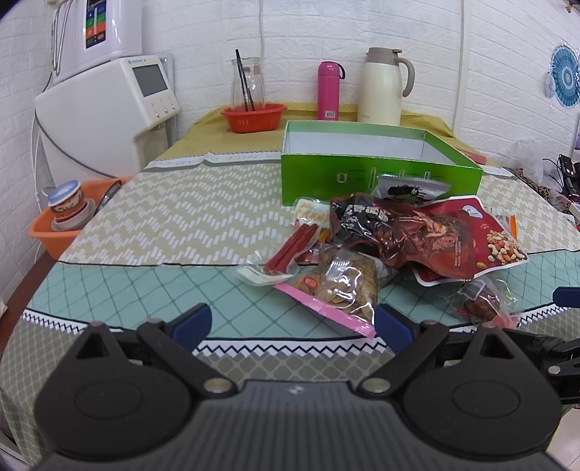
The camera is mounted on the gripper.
point <425, 211> z distance from camera - 25.9 centimeters
depth of point <112, 255> - 25.9 centimeters
point <220, 209> observed depth - 33.7 centimeters
point <451, 241> range from camera - 21.0 centimeters
true distance point <335, 224> to point <220, 209> - 17.2 centimeters
deeper of point <109, 304> and point <95, 125> - point <95, 125>
depth at point <335, 224> - 23.0 centimeters
